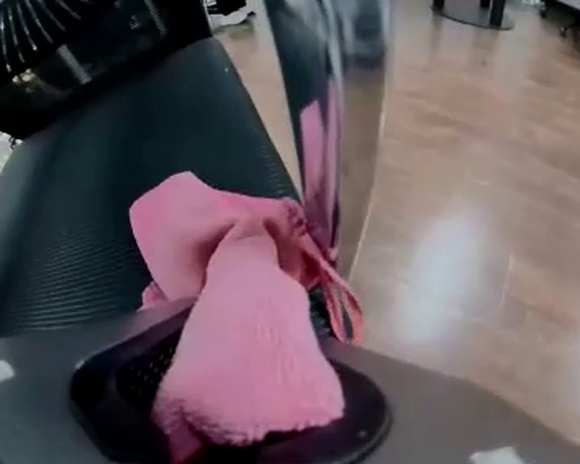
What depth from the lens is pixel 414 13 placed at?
106.8 cm

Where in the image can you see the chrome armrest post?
(327, 21)

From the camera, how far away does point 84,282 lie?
13.0 centimetres

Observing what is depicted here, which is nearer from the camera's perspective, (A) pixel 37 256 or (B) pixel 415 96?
(A) pixel 37 256

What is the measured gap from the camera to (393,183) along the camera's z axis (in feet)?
2.020

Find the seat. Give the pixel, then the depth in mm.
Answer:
(106, 199), 159 mm

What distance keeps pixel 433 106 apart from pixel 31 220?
1.010 meters

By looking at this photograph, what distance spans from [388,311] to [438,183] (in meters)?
0.344

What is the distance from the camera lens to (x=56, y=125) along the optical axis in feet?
0.793

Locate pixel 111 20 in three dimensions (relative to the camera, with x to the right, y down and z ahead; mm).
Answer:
(-226, -276, 183)

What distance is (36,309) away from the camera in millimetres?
119

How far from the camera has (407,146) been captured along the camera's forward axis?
655 mm

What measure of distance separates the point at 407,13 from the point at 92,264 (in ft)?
6.042

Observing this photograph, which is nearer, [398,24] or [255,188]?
[255,188]

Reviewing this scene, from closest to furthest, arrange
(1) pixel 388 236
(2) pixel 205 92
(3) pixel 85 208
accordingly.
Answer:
(3) pixel 85 208, (2) pixel 205 92, (1) pixel 388 236

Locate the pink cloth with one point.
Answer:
(239, 325)

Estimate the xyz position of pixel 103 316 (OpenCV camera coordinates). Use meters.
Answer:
(-0.117, 0.061, 0.128)

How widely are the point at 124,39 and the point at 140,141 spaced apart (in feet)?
0.674

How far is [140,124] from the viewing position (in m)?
0.197

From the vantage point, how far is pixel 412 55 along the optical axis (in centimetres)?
85.6
